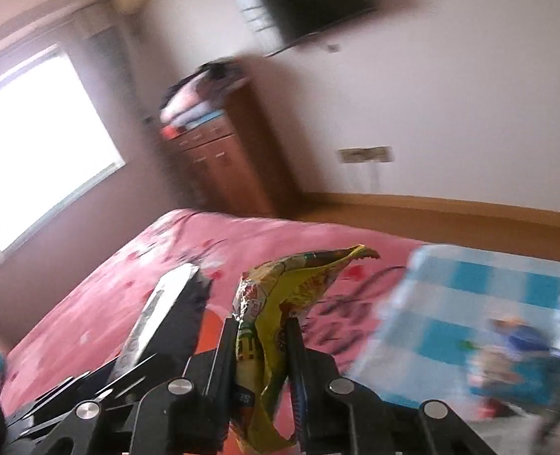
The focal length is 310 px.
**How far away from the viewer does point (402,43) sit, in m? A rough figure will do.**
1.1

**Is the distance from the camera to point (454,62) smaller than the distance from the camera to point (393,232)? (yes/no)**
yes

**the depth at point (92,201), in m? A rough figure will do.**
2.2

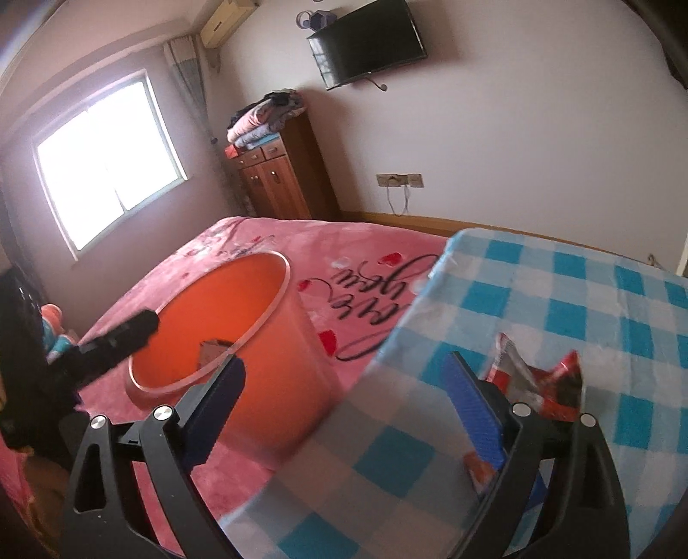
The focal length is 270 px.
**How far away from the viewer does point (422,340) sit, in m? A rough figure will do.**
0.3

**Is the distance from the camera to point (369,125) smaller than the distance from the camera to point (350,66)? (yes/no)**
no

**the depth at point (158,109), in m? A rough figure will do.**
1.6

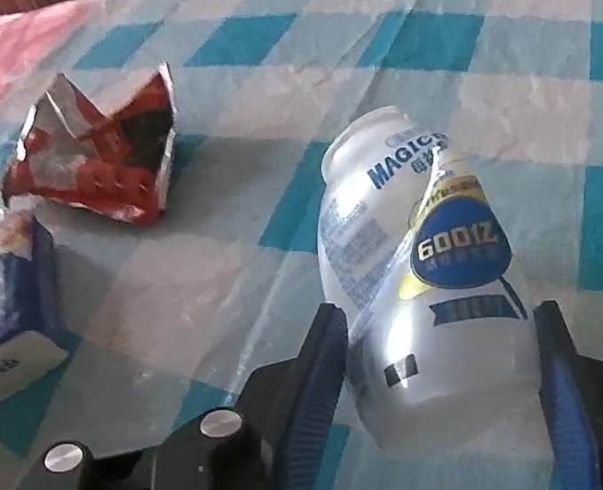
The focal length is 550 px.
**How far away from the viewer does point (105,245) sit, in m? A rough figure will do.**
0.2

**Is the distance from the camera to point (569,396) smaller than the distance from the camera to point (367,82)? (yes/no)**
yes

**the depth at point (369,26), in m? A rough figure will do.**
0.3

